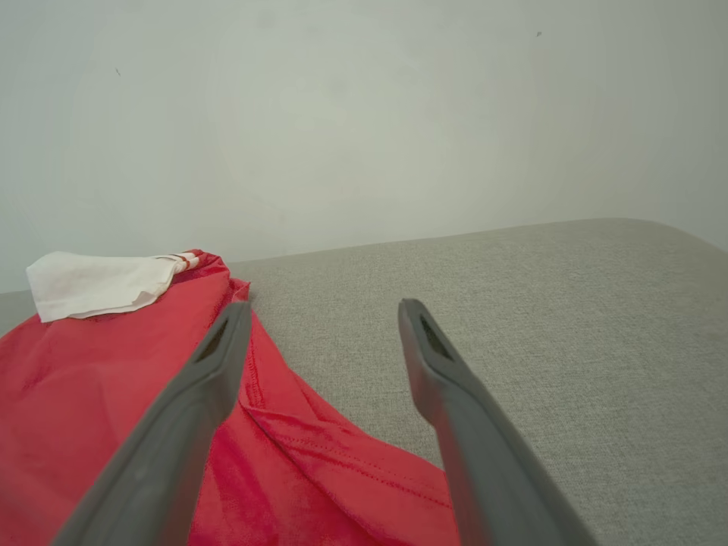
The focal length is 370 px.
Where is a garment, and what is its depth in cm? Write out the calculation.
Pixel: (85, 287)
Edges: (31, 289), (177, 273)
Span in the image = √((177 - 31)² + (289 - 273)²) = 147 px
Real span ≈ 12.8 cm
Distance = focal length × real span / span in the image = 370 × 12.8 / 147 = 32.2 cm
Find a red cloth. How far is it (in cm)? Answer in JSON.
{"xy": [308, 484], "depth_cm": 18.2}
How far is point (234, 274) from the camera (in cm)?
42.8
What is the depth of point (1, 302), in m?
0.473
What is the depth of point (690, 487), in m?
0.161
